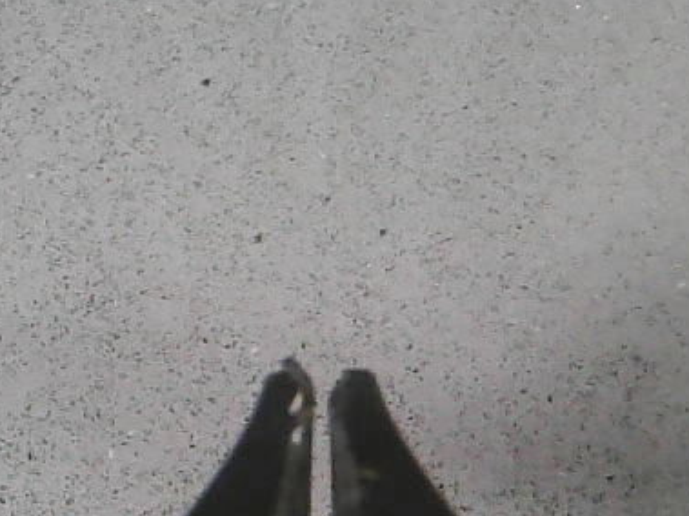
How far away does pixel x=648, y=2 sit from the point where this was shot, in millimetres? Roughly 468 mm
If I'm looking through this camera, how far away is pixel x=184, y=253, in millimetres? Roughly 427 mm
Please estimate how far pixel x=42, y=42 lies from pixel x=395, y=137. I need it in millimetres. Roughly 197 mm
